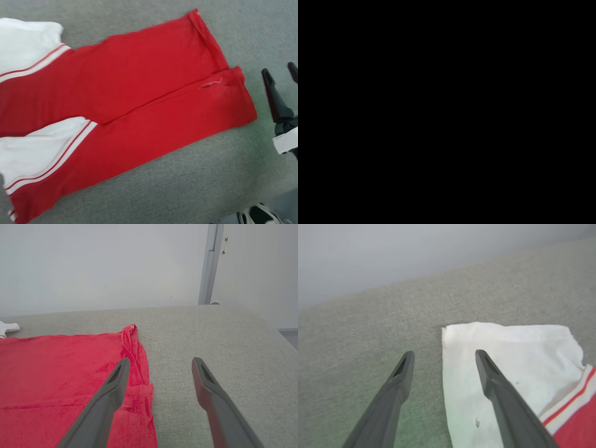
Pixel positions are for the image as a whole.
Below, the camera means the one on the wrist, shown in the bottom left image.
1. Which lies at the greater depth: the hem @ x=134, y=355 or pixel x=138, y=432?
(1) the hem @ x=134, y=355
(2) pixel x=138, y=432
(1) the hem @ x=134, y=355
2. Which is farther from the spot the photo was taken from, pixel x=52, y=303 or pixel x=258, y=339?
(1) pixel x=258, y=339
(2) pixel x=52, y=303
(2) pixel x=52, y=303
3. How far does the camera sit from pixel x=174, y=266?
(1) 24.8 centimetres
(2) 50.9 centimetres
(2) 50.9 centimetres
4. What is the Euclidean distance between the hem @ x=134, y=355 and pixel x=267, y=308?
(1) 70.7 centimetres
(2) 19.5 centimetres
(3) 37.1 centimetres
(1) 70.7 centimetres
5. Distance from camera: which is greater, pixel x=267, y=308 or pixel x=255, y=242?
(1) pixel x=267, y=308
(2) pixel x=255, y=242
(1) pixel x=267, y=308
